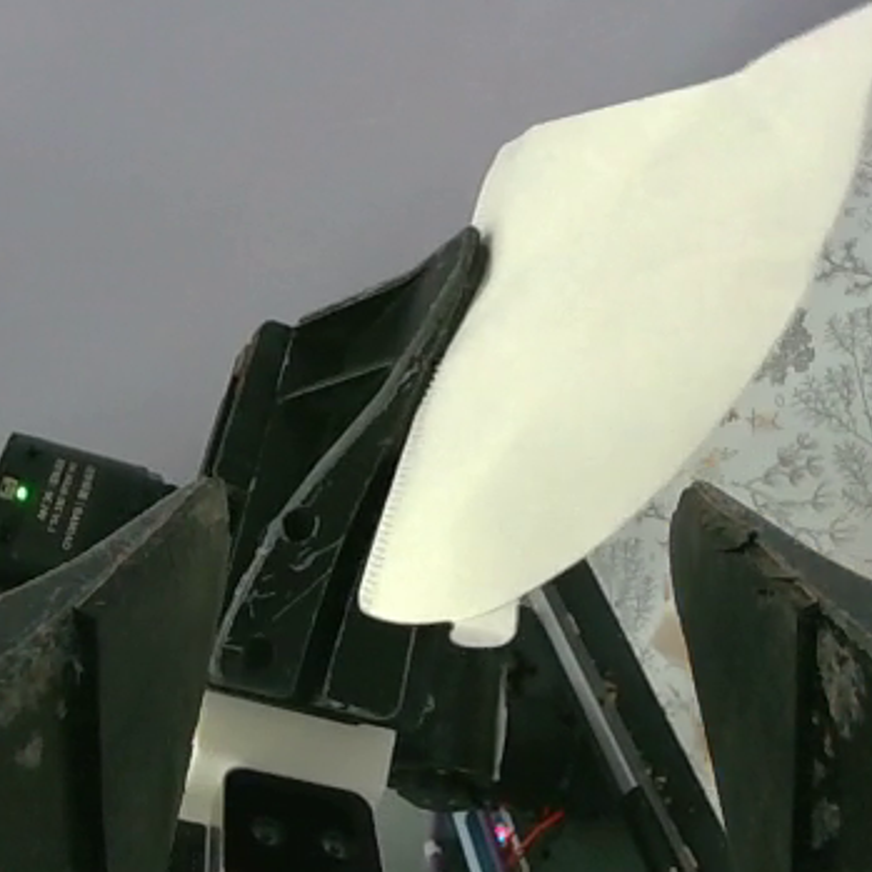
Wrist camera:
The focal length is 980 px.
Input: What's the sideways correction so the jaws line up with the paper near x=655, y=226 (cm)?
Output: Right by 3.4cm
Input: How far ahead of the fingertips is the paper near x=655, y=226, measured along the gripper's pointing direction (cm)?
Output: Roughly 3.9cm
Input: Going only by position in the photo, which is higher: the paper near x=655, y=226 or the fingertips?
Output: The paper near x=655, y=226
